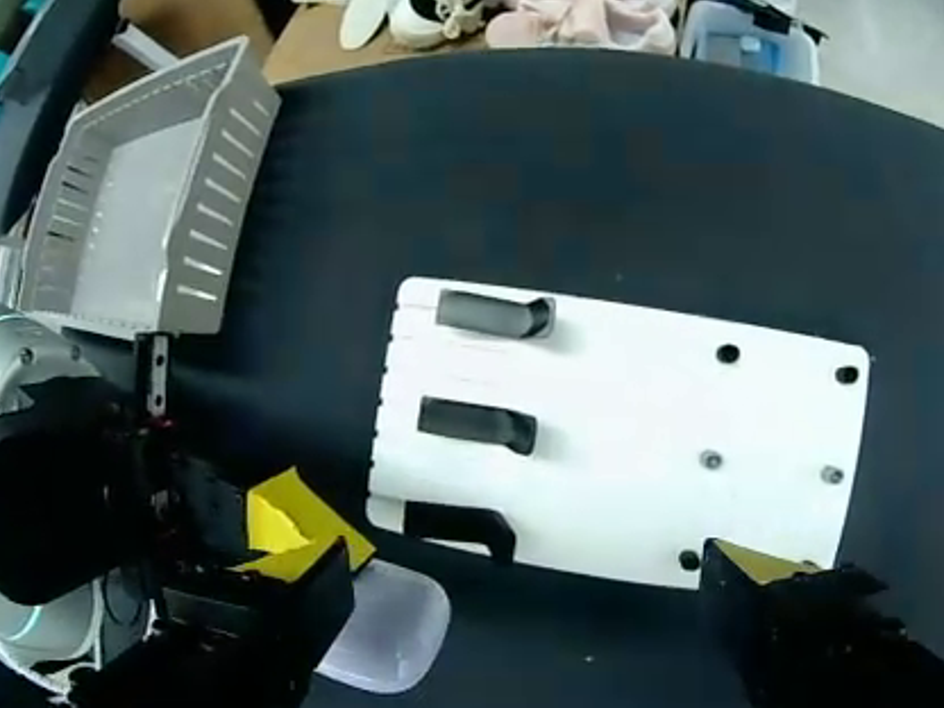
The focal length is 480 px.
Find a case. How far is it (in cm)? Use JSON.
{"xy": [386, 629], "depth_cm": 10.5}
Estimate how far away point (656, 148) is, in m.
0.280
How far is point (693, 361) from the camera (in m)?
0.261
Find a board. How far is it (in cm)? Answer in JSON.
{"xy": [768, 416], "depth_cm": 25.2}
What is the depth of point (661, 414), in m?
0.262
